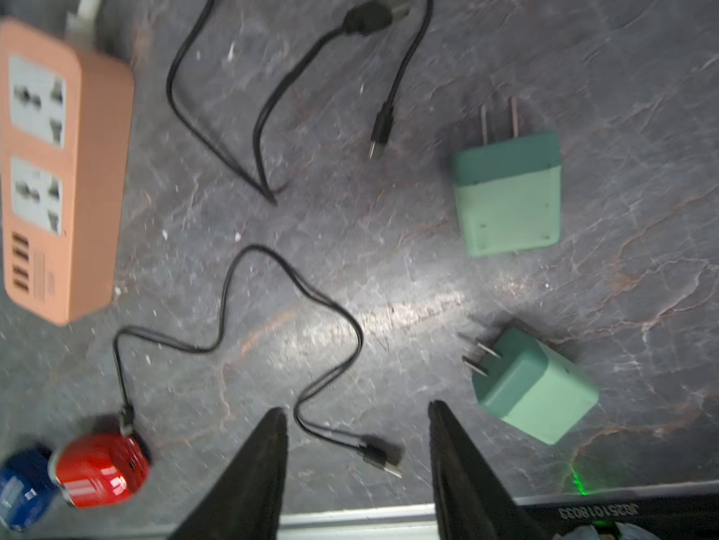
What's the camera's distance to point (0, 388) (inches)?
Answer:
11.1 in
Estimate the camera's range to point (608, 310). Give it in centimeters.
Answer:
16.4 cm
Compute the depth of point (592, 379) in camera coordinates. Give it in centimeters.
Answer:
17.7 cm
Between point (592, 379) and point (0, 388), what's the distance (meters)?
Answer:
0.487 m
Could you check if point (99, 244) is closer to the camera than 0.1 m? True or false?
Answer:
False
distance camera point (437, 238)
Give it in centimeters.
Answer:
16.8 cm
